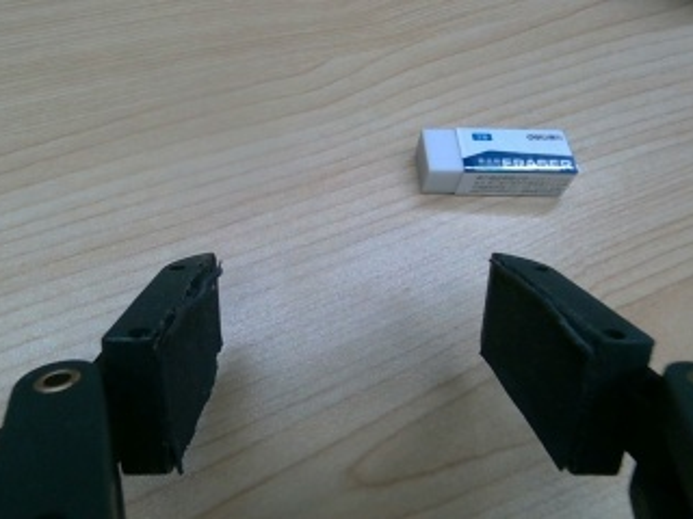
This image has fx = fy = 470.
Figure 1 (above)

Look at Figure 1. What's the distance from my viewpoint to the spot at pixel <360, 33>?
Around 18.4 centimeters.
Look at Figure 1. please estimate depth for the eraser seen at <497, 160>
Around 13.9 centimeters.
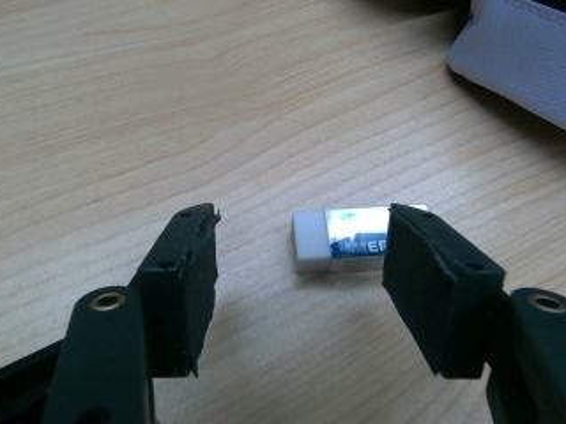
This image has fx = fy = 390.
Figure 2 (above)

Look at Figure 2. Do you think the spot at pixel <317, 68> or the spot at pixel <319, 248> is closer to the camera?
The spot at pixel <319, 248>.
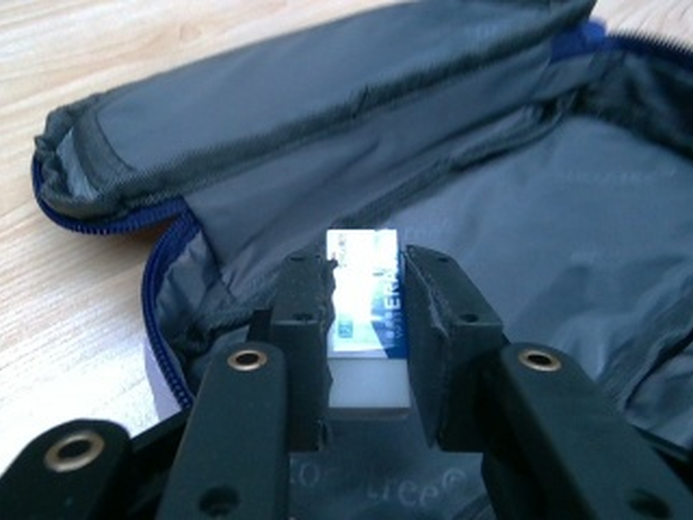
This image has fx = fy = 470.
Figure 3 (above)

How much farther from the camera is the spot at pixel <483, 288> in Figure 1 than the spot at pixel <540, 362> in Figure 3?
5.7 centimeters.
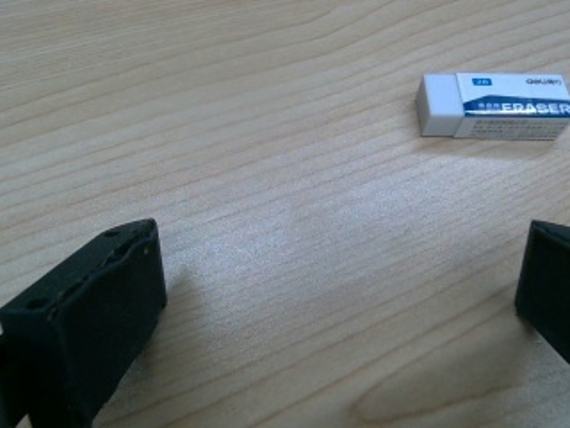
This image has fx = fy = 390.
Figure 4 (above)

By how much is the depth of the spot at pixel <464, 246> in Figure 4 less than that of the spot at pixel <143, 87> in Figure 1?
5.5 centimeters.
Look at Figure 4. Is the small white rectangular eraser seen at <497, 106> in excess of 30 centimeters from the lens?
No.
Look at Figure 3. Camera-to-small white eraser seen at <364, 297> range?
Around 10.6 centimeters.
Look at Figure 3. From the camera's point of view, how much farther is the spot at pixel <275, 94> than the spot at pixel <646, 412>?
Around 3.0 centimeters.
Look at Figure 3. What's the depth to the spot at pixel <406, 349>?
Around 9.8 centimeters.
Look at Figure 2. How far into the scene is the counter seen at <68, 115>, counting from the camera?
Around 15.8 centimeters.
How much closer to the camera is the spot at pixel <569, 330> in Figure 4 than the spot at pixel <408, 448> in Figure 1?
3.5 centimeters.
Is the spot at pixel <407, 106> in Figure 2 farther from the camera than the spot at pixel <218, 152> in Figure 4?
Yes.
